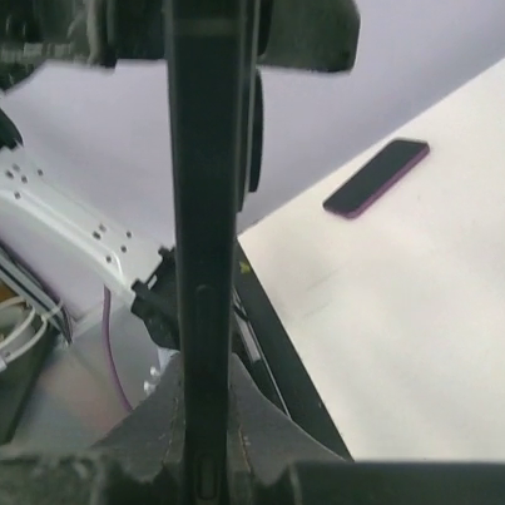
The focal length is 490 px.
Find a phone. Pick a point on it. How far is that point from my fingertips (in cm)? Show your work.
Where the fingertips would meet: pixel (207, 363), depth ≈ 14.9 cm
Phone: pixel (401, 154), depth ≈ 65.6 cm
Ahead = object depth - fingertip depth = 65.6 - 14.9 = 50.7 cm
Right of the fingertips ≈ 25.7 cm
Down from the fingertips ≈ -22.2 cm
Total distance = √(ahead² + right² + down²) = √(50.7² + 25.7² + (-22.2)²) = 61.0 cm
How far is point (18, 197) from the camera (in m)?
0.465
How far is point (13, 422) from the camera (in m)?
0.748
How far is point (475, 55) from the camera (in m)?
0.763
